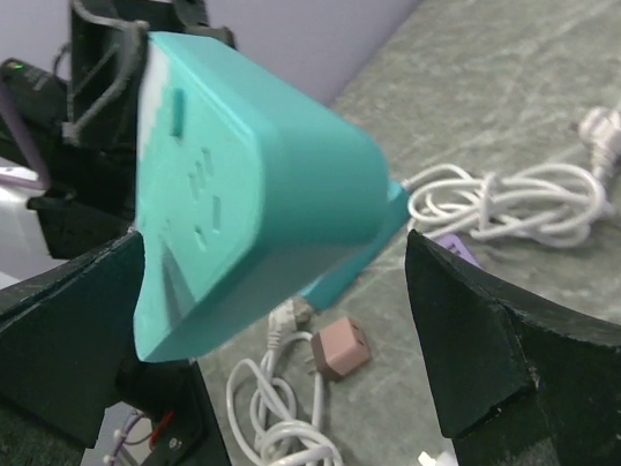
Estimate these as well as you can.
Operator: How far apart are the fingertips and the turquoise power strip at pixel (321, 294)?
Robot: Approximately 34.2 centimeters
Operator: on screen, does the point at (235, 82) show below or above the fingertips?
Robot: Above
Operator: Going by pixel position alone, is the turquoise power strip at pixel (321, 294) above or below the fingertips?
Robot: Below
